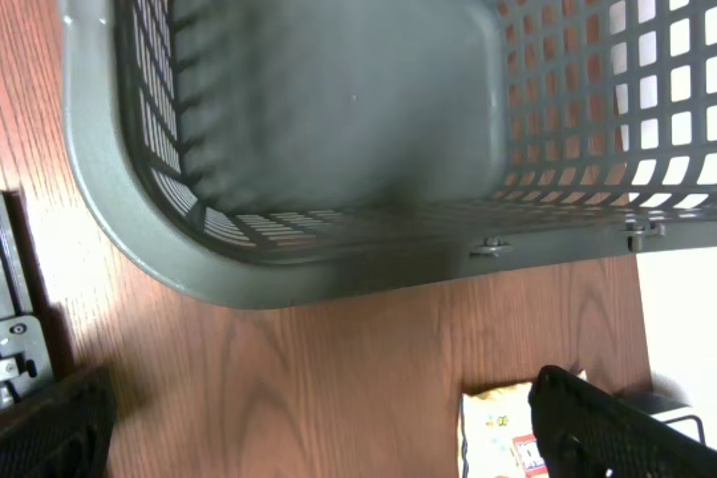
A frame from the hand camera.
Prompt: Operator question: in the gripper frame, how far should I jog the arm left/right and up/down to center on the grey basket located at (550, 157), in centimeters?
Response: 23.8 centimetres to the right / 4.6 centimetres down

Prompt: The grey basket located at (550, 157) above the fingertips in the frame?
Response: Yes

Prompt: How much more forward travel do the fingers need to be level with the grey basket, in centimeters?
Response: Around 36.4 centimetres

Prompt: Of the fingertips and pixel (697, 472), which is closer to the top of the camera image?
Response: The fingertips

